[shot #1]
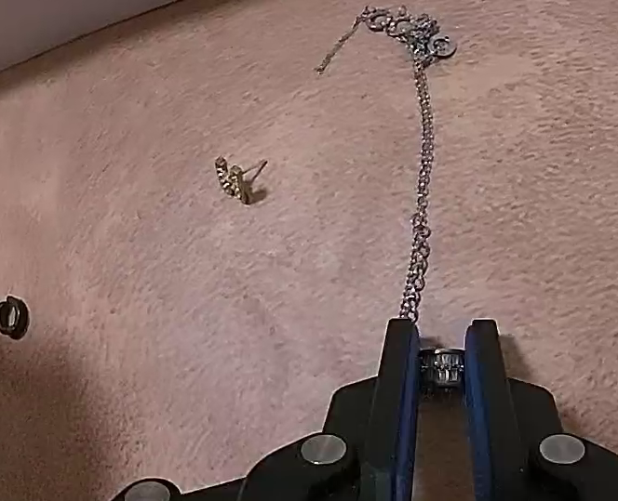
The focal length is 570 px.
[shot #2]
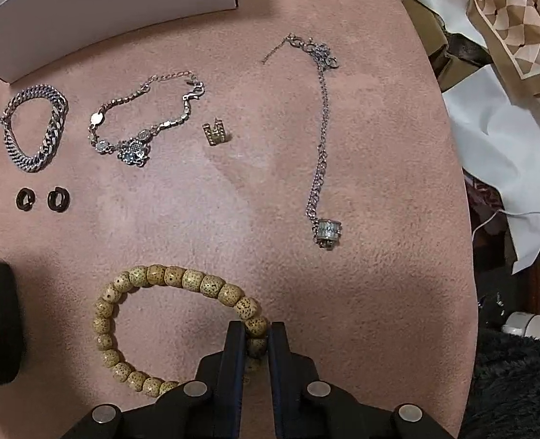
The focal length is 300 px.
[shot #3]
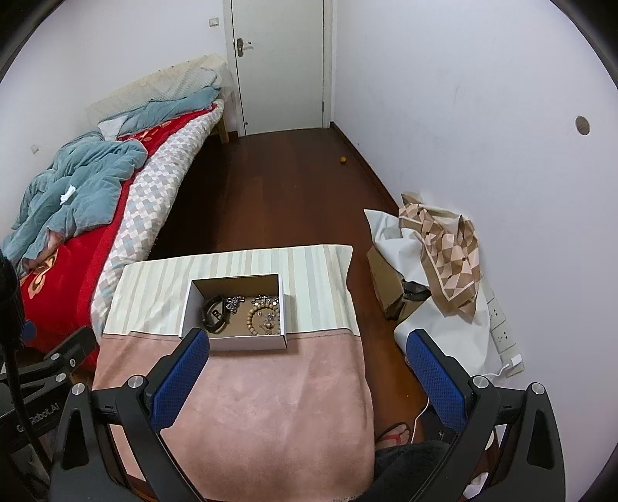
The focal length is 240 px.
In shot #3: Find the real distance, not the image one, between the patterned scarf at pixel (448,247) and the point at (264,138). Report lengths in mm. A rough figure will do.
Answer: Approx. 1980 mm.
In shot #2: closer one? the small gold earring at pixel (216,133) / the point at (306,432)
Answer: The point at (306,432).
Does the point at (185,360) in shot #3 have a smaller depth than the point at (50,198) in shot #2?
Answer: Yes.
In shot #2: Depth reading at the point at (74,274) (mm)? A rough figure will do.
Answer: Approx. 127 mm.
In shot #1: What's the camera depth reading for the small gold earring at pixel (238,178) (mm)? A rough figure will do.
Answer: Approx. 164 mm.
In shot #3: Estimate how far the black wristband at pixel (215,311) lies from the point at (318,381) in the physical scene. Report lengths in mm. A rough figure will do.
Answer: Approx. 246 mm.
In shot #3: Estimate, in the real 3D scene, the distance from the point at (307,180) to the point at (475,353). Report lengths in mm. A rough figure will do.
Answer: Approx. 1386 mm.
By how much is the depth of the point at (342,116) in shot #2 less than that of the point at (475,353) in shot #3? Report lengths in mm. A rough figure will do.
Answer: 456 mm.
